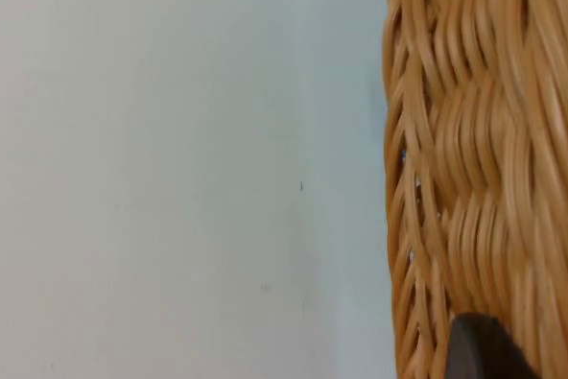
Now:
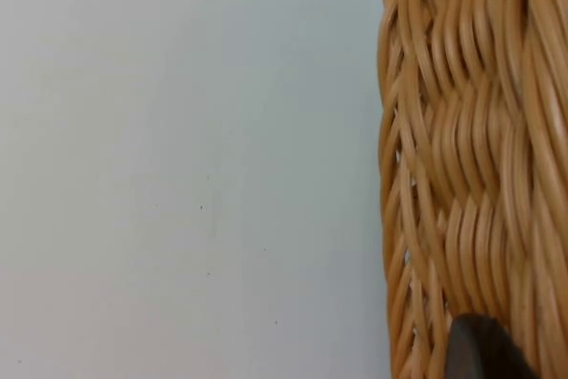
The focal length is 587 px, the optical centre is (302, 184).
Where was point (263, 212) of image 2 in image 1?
[122, 371]
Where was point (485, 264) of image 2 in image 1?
moved
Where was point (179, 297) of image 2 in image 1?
out of view
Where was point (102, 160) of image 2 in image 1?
out of view
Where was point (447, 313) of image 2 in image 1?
moved
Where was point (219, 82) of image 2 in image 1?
[76, 247]
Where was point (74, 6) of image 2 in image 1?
out of view
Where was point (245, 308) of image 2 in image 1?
out of view
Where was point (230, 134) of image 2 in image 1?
[87, 297]
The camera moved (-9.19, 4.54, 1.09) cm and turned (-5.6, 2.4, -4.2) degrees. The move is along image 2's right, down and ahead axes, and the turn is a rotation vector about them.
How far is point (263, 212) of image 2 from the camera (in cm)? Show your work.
Same point in image 1: (122, 371)
Lens distortion: small
Without the rotation = (122, 371) rotated by (5.6, -2.4, 4.2) degrees = (89, 297)
Shift in x = 89 − 263 = -174 px
Pixels from centre = 89 − 302 = -213 px
Depth = (focal length × move right − pixels from centre × move ahead) ÷ shift = (587 × (-9.19) − (-213) × 1.09) ÷ (-174) = (-5394.53 − (-232.17)) ÷ (-174) = -5162.36 ÷ (-174) = 29.7 cm
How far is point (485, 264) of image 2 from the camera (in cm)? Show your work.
Same point in image 1: it moved, so can't triangulate
Depth by eye ≈ 11.6 cm
